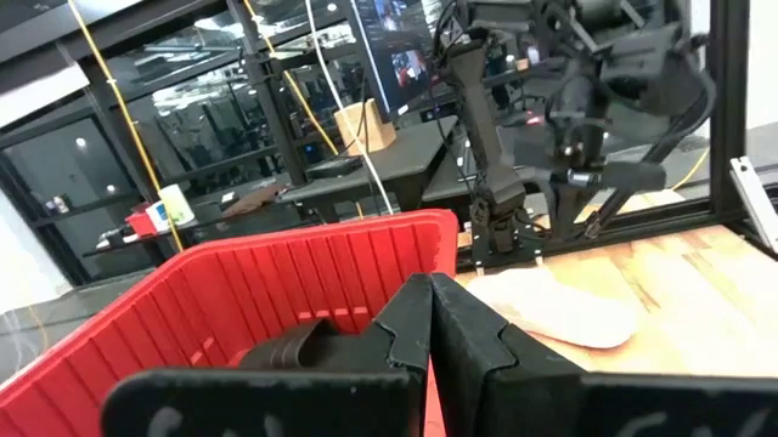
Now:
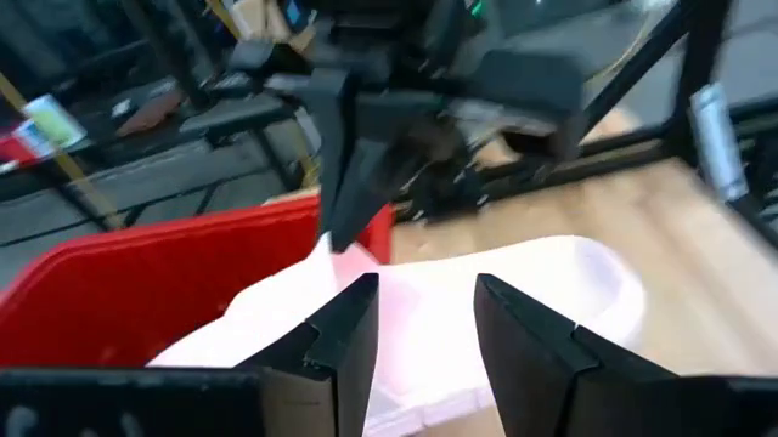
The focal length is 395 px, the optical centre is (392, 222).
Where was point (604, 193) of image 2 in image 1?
[654, 250]
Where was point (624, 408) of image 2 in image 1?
on the gripper
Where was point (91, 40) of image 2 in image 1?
[209, 155]
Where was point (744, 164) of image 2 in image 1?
out of view
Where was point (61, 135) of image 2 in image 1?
[179, 215]
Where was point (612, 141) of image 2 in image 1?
[659, 210]
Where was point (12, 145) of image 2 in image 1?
[144, 219]
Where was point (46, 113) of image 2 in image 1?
[174, 196]
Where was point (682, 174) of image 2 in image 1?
[730, 235]
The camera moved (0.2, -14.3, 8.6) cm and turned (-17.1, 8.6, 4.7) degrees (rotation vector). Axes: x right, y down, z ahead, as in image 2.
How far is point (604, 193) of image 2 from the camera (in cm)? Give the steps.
Same point in image 1: (654, 250)
Lens distortion: small
With the camera's turn undone = (654, 250) rotated by (17.1, -8.6, -4.7) degrees = (579, 115)
Shift in y = 115 - 193 = -78 px
Pixels from centre = 115 - 222 = -107 px
Depth = (focal length * move down - pixels from centre * move ahead) / shift = (395 * (-14.3) - (-107) * 8.6) / (-78) = (-5648.5 - (-920.2)) / (-78) = -4728.3 / (-78) = 60.6 cm
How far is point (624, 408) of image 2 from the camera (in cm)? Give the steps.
Same point in image 1: it moves with the camera, so can't triangulate
Depth by eye: about 4.7 cm
